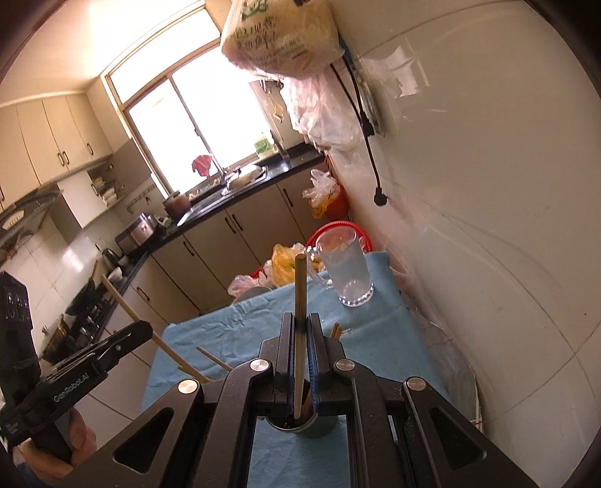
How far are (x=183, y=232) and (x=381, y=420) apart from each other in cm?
162.4

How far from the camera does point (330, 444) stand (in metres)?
0.267

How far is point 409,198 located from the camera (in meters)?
0.445

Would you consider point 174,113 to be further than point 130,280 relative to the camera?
Yes

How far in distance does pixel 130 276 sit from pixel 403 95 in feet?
5.331

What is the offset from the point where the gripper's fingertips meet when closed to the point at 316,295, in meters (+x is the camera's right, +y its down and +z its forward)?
(0.047, 0.048, 0.408)

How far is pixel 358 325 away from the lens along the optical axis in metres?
0.424

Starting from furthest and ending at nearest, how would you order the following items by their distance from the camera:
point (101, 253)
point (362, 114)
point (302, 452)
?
point (101, 253)
point (362, 114)
point (302, 452)

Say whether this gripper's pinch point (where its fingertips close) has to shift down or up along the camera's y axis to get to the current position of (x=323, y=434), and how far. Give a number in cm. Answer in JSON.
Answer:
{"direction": "down", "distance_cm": 23.4}

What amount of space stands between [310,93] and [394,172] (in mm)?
286

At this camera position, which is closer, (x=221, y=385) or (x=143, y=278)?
(x=221, y=385)

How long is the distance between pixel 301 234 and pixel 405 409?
150.9 cm

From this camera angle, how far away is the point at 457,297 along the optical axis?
1.225 feet

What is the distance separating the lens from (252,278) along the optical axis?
1.027m

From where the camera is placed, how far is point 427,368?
0.976ft

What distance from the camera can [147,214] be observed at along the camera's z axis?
1.814 meters

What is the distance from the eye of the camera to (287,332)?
0.335 feet

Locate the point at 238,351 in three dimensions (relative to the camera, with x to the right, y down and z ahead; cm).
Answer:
(-13.2, 21.1, 49.3)

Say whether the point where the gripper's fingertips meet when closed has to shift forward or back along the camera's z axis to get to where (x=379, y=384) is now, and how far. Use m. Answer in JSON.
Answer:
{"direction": "back", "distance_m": 0.062}

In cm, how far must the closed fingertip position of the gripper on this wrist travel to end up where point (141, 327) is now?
13.6

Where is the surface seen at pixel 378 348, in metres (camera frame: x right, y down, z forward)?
(0.146, 0.157, 0.368)

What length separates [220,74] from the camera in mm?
1350

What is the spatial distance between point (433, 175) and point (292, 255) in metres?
0.663

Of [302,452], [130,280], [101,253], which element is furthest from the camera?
[101,253]

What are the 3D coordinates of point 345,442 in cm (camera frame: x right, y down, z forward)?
(7.4, 27.4, 26.1)

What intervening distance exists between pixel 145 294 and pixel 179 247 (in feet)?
1.372

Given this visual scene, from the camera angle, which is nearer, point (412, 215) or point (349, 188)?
point (412, 215)
